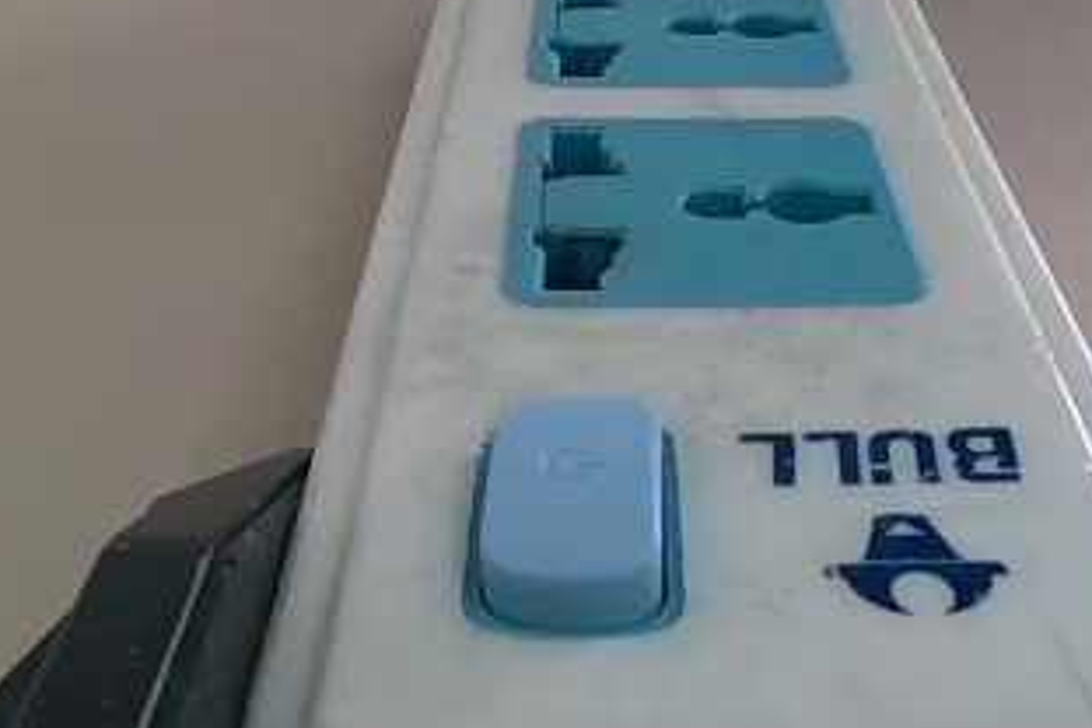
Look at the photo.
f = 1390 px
Suppose another picture is butted against this photo's right edge. Is the charger nearer that shared border than the opposite edge? -> Yes.
When the charger is dragged toward the photo's centre, which side of it trails, right or left? -> Right.
